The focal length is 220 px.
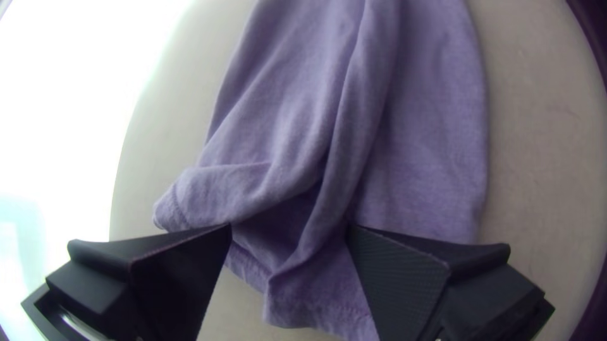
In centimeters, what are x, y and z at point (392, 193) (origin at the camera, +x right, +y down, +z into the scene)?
(5.0, 0.9, 9.7)

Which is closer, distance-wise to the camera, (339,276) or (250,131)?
(339,276)

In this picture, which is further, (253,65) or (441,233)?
(253,65)

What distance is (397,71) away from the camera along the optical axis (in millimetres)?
102

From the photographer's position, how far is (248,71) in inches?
5.97

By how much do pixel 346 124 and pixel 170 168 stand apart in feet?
0.575

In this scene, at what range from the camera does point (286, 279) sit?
0.353 ft

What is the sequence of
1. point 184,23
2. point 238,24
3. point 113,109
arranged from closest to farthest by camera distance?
1. point 238,24
2. point 184,23
3. point 113,109

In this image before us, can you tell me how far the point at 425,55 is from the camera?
0.335ft

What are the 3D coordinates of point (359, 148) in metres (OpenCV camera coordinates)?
(0.034, -0.013, 0.099)

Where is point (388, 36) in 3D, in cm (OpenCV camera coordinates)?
(5.7, -7.8, 9.6)

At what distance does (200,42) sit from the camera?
8.66 inches

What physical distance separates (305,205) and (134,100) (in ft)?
1.136

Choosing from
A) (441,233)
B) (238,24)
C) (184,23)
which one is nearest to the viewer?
(441,233)

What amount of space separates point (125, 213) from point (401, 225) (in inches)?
12.36

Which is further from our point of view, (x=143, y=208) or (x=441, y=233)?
(x=143, y=208)

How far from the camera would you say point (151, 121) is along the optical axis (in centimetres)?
23.4

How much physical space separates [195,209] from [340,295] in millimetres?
93

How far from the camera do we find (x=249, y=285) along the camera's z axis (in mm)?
130

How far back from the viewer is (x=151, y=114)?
0.238 m

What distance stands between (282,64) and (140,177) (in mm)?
212

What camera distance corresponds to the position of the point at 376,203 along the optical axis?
9.9 cm

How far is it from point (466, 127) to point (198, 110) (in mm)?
211
